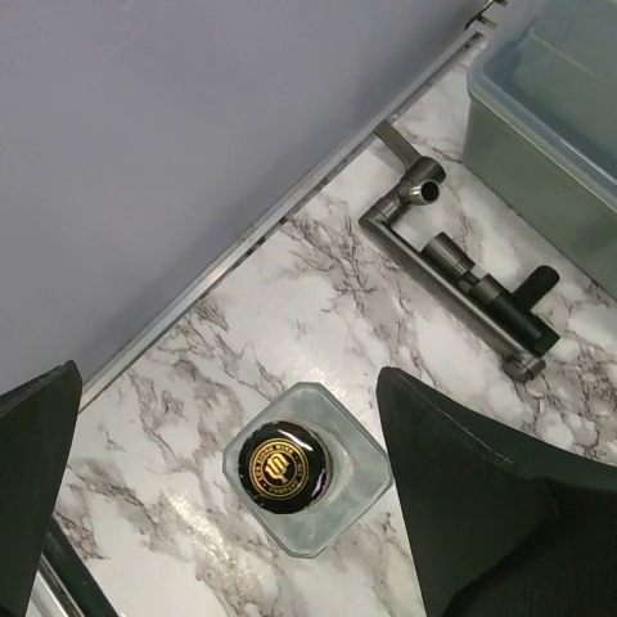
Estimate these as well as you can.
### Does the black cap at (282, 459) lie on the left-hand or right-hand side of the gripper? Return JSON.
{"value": "right"}

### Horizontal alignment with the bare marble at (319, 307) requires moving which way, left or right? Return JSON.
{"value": "right"}

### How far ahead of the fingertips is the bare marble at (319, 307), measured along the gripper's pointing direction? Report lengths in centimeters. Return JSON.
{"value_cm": 21.6}

